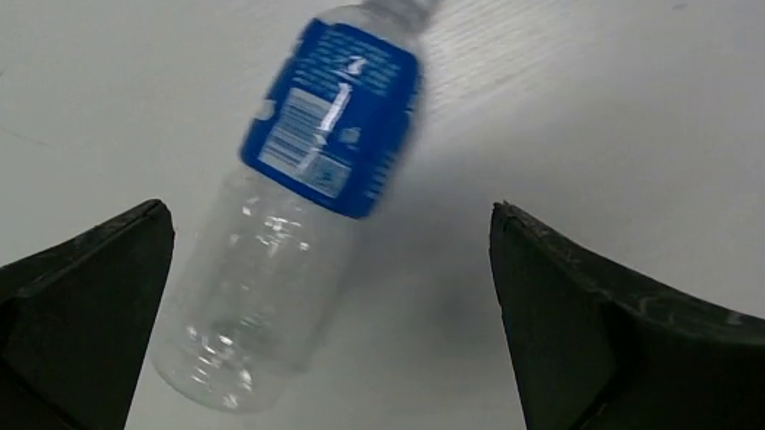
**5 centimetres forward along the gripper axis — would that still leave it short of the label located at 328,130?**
yes

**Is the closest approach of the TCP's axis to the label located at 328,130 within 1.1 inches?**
no

